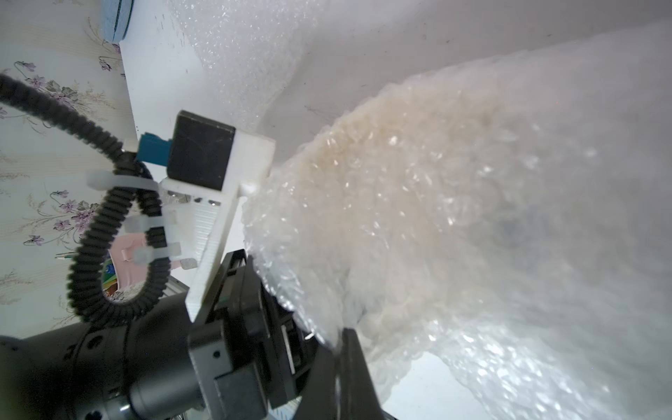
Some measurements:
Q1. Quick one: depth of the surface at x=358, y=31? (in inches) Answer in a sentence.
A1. The distance from the camera to the surface at x=358, y=31 comes out to 7.8 in.

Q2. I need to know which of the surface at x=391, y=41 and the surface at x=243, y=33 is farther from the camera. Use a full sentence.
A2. In this photo, of the surface at x=391, y=41 and the surface at x=243, y=33, the more distant one is the surface at x=243, y=33.

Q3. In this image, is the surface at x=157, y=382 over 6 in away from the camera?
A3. no

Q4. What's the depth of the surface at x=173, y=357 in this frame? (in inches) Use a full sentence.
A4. The distance from the camera to the surface at x=173, y=357 is 4.2 in.

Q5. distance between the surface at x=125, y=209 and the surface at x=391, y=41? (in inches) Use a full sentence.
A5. A straight line from the surface at x=125, y=209 to the surface at x=391, y=41 would be 7.9 in long.

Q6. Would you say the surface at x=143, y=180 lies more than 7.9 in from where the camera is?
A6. no

